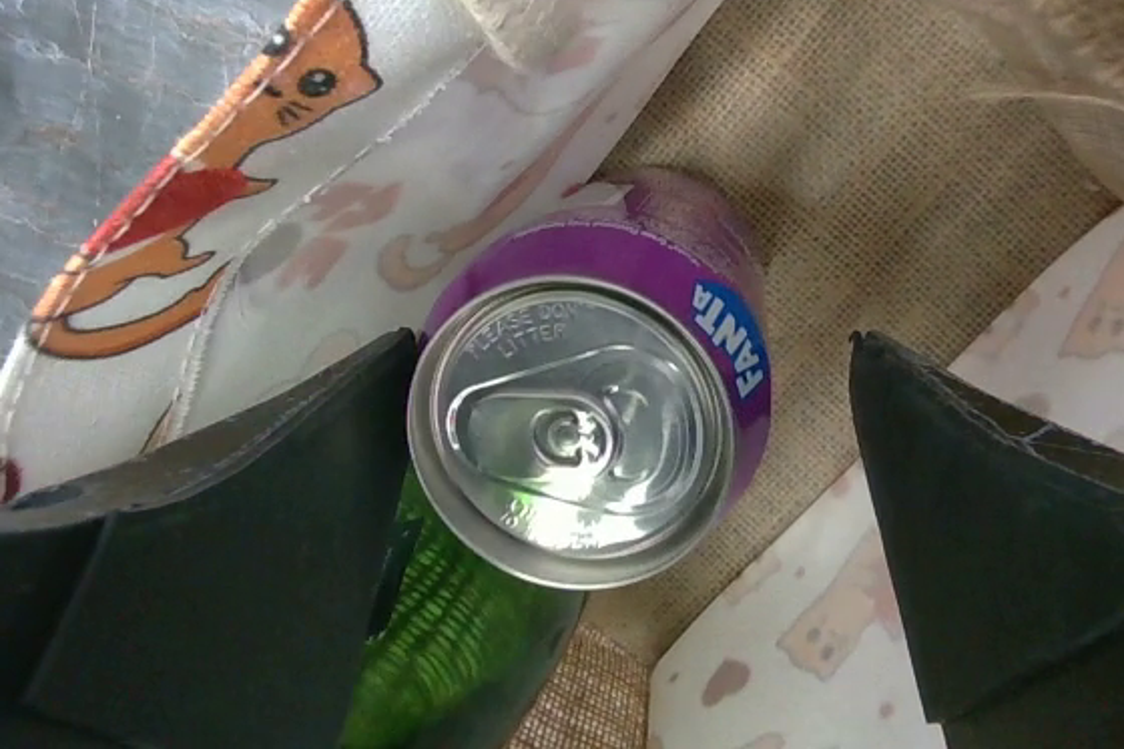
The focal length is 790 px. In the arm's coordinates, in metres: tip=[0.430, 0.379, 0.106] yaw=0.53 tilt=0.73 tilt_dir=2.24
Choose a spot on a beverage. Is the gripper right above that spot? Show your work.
Beverage: at (573, 432)
Where the gripper would land: (632, 358)
Error right in the image ≈ -0.006 m
Error up in the image ≈ -0.005 m
Image right, in the arm's axes = (cos(yaw), sin(yaw)) = (cos(0.53), sin(0.53)) = (0.863, 0.506)
Image up, in the arm's axes = (-sin(yaw), cos(yaw)) = (-0.506, 0.863)
Move = error right × image right + error up × image up = -0.006 × (0.863, 0.506) + (-0.005) × (-0.506, 0.863) = (-0.003, -0.007) m
Target = tip + move = (0.430, 0.379) + (-0.003, -0.007) = (0.427, 0.372) m
Distance to move = √((-0.003)² + (-0.007)²) = 0.008 m
Lined up (within 0.02 m)? 0.008 < 0.02, so yes
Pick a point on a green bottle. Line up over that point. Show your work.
Green bottle: at (452, 677)
Where the gripper would land: (632, 358)
Error right in the image ≈ -0.030 m
Error up in the image ≈ -0.053 m
Image right, in the arm's axes = (cos(yaw), sin(yaw)) = (cos(0.53), sin(0.53)) = (0.863, 0.506)
Image up, in the arm's axes = (-sin(yaw), cos(yaw)) = (-0.506, 0.863)
Move = error right × image right + error up × image up = -0.030 × (0.863, 0.506) + (-0.053) × (-0.506, 0.863) = (0.001, -0.061) m
Target = tip + move = (0.430, 0.379) + (0.001, -0.061) = (0.431, 0.318) m
Distance to move = √(0.001² + (-0.061)²) = 0.061 m
Lined up to begin with (within 0.02 m)? 0.061 ≥ 0.02, so no
